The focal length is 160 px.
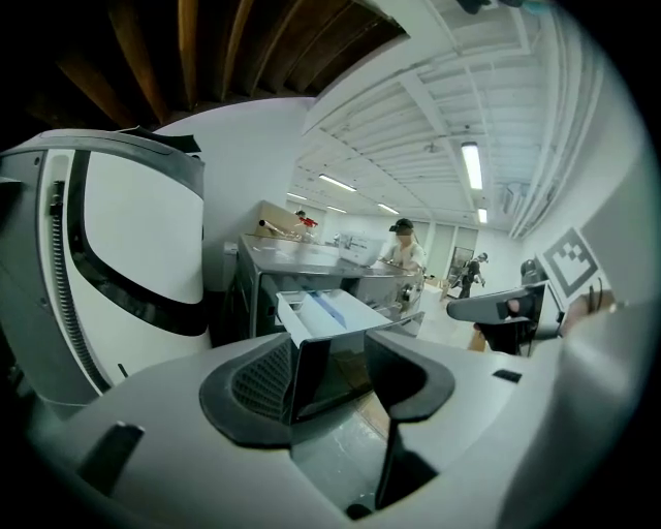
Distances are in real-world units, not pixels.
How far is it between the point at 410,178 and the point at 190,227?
3.835 metres

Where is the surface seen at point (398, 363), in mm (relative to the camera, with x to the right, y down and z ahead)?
(33, 49, 62)

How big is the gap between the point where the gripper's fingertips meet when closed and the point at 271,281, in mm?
168

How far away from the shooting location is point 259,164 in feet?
4.290

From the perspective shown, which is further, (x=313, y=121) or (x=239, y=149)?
(x=313, y=121)

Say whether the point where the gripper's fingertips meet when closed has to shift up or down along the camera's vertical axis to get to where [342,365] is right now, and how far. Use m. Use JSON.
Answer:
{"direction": "down", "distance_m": 0.054}

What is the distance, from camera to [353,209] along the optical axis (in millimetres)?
5372

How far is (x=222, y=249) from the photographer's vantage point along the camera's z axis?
1.323m

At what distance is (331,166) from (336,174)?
371 mm

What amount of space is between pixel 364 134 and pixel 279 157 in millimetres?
1460

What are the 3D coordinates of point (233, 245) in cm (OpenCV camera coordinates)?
(-73.4, -11.6, 109.8)

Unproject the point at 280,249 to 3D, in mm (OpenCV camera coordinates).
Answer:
(-139, -31, 438)

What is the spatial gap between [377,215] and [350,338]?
5977mm

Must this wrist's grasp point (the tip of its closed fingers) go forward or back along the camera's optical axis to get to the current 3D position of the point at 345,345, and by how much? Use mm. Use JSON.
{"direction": "forward", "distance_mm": 25}

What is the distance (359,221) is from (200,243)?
5.600 m

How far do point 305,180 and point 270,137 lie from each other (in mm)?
3045

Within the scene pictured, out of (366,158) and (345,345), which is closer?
(345,345)

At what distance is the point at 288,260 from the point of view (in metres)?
0.325

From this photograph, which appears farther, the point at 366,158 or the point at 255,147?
the point at 366,158

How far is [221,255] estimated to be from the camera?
4.377ft

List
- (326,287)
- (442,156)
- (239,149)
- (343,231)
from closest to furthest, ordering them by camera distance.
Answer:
(326,287), (343,231), (239,149), (442,156)

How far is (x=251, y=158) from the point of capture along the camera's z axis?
1.229 m

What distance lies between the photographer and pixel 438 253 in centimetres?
479.2

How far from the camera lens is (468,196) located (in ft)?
8.288

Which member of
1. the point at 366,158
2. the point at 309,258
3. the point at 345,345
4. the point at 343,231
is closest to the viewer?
the point at 345,345

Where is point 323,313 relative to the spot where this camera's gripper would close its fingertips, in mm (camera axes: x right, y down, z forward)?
(-16, 35, 140)

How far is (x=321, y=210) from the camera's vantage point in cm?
567.6
